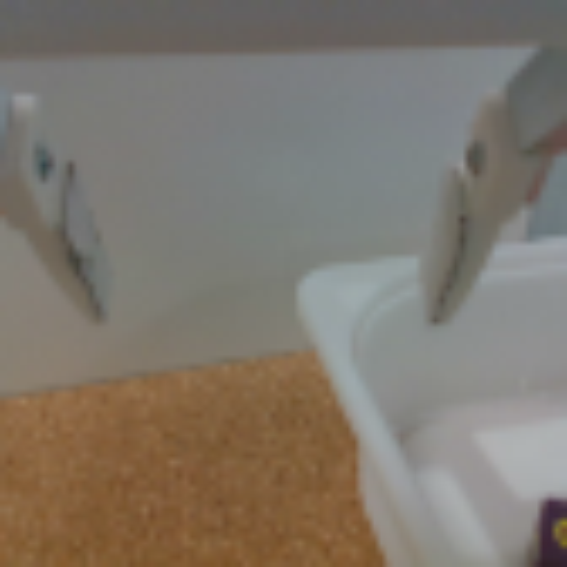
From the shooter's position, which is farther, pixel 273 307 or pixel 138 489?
pixel 273 307

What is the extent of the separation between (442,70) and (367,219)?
98 millimetres

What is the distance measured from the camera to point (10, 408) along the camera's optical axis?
1.389ft

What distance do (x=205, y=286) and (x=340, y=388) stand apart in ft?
0.516

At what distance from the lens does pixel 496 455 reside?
0.399 meters

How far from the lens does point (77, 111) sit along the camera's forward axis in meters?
0.365

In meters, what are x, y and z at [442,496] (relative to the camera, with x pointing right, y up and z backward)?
(0.080, -0.112, -0.375)

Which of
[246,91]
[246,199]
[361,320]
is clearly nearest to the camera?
[361,320]

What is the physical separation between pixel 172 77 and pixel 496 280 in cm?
20.5

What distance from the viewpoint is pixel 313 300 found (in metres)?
0.352

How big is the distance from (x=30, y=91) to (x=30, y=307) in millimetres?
124

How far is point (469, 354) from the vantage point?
0.410 meters

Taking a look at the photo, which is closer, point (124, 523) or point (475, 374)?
point (124, 523)

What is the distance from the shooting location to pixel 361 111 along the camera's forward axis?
0.412m

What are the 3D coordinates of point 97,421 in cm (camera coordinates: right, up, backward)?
(-11.2, -8.0, -41.5)

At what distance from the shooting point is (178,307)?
17.28 inches

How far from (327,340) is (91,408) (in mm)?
173

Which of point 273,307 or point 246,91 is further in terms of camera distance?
point 273,307

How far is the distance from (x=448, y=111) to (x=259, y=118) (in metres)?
0.117

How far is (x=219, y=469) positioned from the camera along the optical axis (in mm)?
389

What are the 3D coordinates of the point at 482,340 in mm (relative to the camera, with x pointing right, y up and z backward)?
(110, -33, -408)

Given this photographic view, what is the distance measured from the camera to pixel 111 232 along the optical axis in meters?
0.402

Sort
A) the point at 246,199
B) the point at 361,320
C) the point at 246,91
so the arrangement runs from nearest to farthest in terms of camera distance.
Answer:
1. the point at 361,320
2. the point at 246,91
3. the point at 246,199
